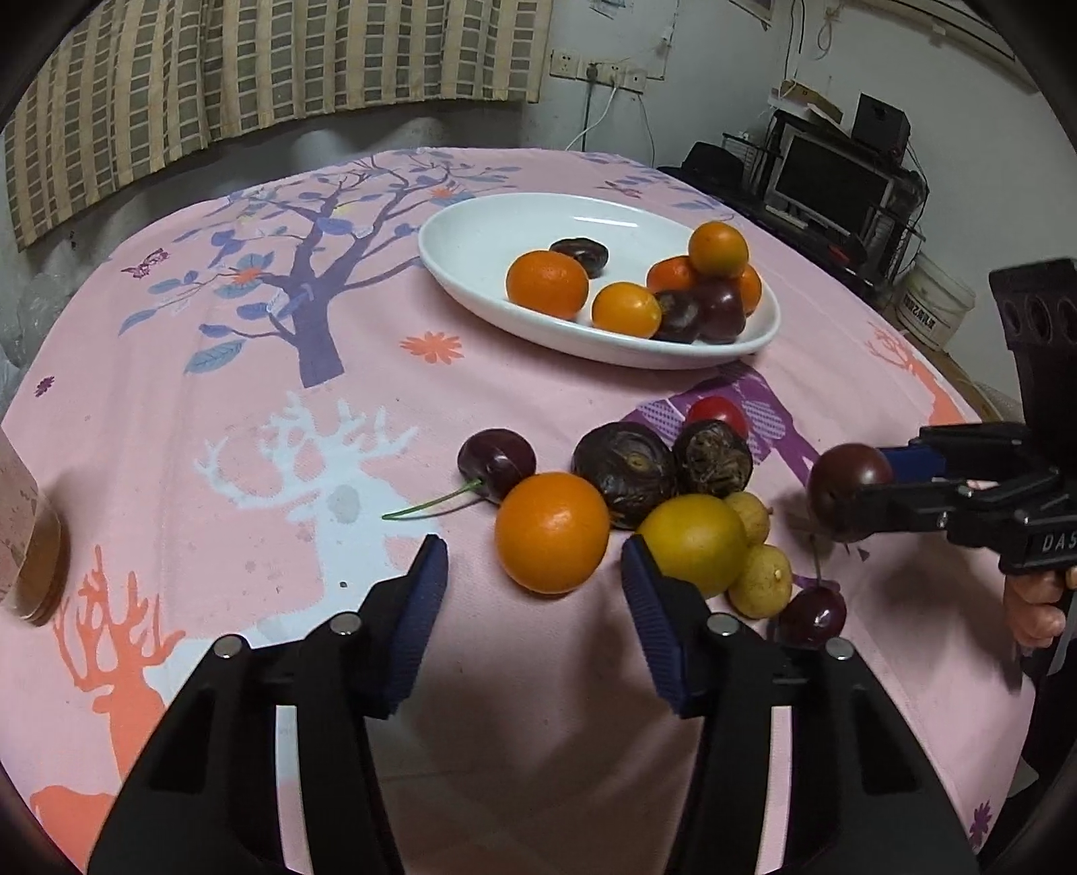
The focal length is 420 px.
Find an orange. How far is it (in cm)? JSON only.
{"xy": [551, 532], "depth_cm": 11.8}
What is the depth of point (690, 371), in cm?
22.5
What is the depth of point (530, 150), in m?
0.573
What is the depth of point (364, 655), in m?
0.069
